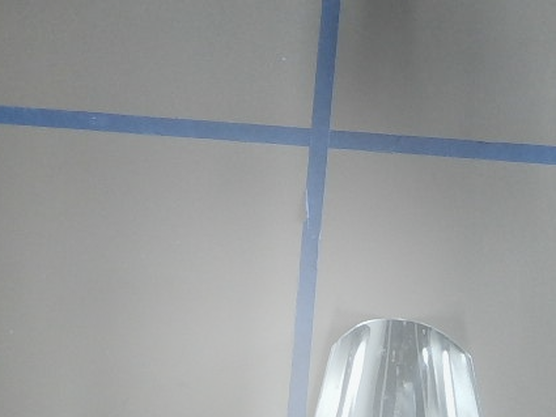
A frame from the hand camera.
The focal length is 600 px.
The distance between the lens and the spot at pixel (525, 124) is 32.7 centimeters.
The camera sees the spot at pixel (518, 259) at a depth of 32.3 centimeters.
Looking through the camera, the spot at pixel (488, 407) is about 31.9 centimeters away.
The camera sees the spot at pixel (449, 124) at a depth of 33.0 centimeters.
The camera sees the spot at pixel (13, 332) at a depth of 34.0 centimeters.
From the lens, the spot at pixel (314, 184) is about 33.4 centimeters away.
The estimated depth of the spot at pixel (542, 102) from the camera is 32.7 centimeters.
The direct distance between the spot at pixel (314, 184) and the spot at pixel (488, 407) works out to 15.5 centimeters.
